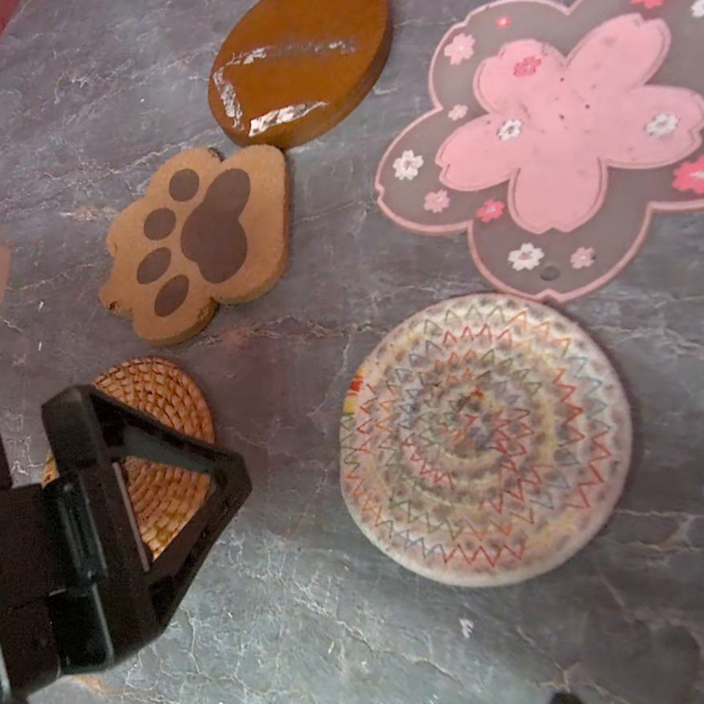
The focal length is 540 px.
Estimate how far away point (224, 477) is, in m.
0.19
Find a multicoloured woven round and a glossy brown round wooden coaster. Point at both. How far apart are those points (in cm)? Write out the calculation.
Multicoloured woven round: at (484, 408), depth: about 20.5 cm
Glossy brown round wooden coaster: at (302, 56), depth: about 30.0 cm
Difference across the image: about 19.5 cm
Depth difference = 30.0 - 20.5 = 9.5 cm
Distance = sqrt(difference across the image^2 + depth difference^2) = sqrt(19.5^2 + 9.5^2) = 21.7 cm
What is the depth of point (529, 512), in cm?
18.8
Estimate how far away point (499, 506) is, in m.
0.19
